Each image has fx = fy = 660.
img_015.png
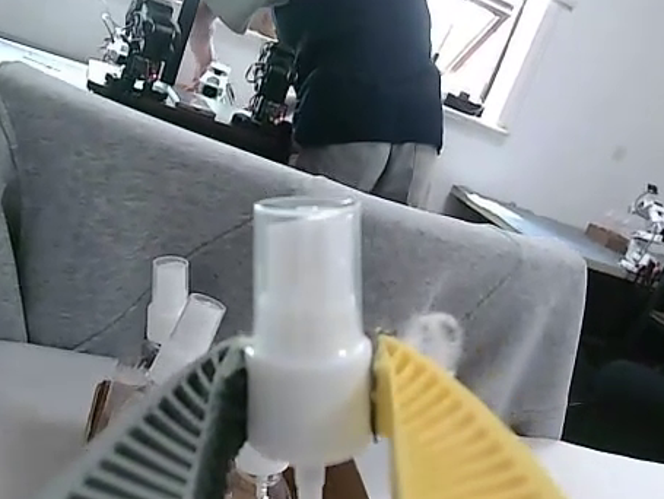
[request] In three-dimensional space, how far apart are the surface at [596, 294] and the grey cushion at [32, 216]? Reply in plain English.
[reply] The surface at [596, 294] and the grey cushion at [32, 216] sit about 2022 millimeters from each other.
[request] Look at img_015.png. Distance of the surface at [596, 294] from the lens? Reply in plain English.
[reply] From where the picture was taken, the surface at [596, 294] is about 2146 millimeters away.
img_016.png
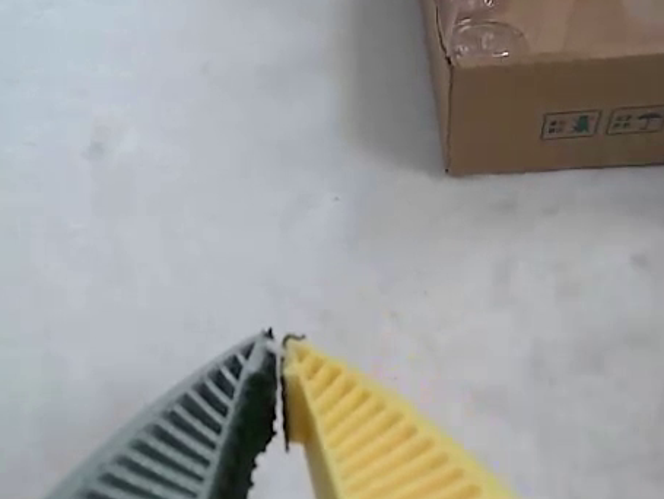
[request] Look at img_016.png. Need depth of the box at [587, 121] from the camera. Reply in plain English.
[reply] The distance from the camera to the box at [587, 121] comes out to 230 millimeters.
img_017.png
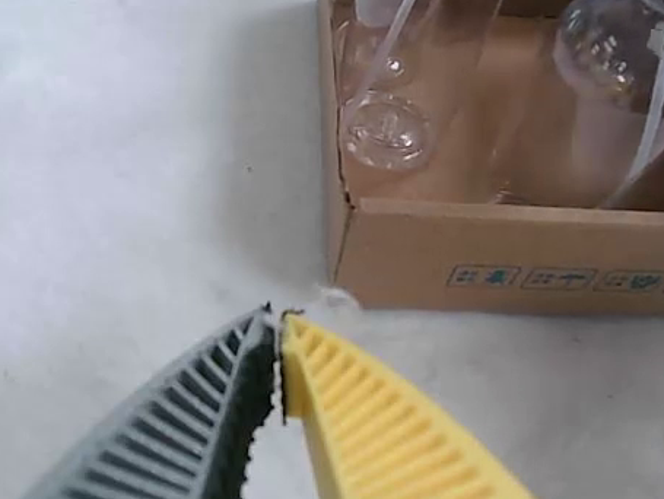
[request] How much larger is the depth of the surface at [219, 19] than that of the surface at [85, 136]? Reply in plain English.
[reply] The depth of the surface at [219, 19] exceeds that of the surface at [85, 136] by 50 millimeters.
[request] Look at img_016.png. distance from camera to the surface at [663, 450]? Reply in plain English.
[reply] The surface at [663, 450] appears at a camera distance of 189 millimeters.
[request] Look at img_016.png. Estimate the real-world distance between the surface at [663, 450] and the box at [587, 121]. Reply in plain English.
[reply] Straight-line distance, the surface at [663, 450] to the box at [587, 121]: 109 millimeters.
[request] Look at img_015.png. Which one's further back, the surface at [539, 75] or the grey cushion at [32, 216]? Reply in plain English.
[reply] For the surface at [539, 75] versus the grey cushion at [32, 216], the deeper object is the surface at [539, 75].
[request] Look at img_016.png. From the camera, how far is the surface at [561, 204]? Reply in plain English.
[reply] The scene depth at the surface at [561, 204] is 242 millimeters.
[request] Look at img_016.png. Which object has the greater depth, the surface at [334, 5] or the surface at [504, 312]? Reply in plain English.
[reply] Measured from the camera, the farther of the surface at [334, 5] and the surface at [504, 312] is the surface at [334, 5].
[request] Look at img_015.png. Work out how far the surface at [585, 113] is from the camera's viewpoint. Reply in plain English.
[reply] The surface at [585, 113] has a depth from the camera of 2384 millimeters.
